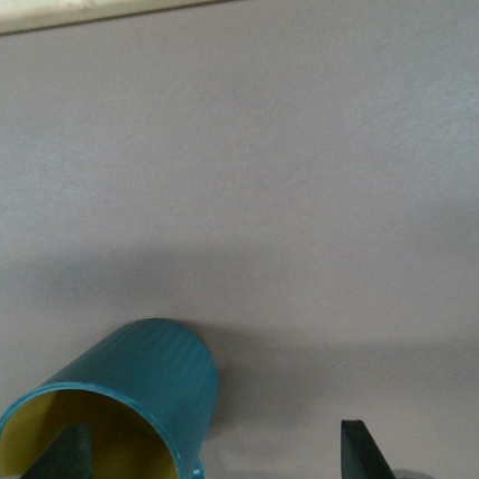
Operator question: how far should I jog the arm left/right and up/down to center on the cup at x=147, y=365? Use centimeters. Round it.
left: 3, then up: 2
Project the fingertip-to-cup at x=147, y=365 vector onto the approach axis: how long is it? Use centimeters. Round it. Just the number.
3
